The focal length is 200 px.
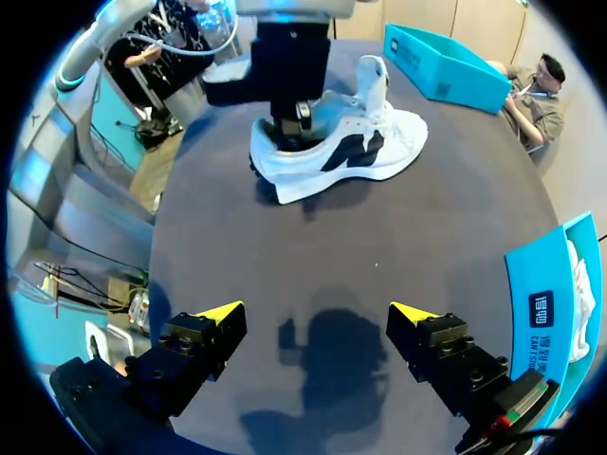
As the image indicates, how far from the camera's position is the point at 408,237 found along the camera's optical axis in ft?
0.85

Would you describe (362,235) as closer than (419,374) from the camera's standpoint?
No

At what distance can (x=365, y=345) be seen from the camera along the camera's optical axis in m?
0.22

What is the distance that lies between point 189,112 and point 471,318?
55.82 inches

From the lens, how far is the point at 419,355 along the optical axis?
0.231 feet

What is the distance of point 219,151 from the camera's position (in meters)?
0.35

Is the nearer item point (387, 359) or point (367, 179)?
point (387, 359)

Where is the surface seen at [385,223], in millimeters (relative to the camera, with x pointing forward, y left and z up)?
(270, -96, 14)

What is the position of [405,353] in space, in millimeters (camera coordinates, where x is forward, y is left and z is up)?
(85, -47, -64)

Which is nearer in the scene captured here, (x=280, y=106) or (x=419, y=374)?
(x=419, y=374)

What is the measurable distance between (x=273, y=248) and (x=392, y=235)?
0.543 feet

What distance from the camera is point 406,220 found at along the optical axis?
0.880ft

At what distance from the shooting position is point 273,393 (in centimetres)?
20.2

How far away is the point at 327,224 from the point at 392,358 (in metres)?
0.20

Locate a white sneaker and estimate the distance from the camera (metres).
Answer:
(356,152), 0.236 metres

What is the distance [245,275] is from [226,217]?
10.2 centimetres

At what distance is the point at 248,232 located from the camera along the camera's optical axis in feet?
0.93

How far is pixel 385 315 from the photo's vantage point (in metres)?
0.23
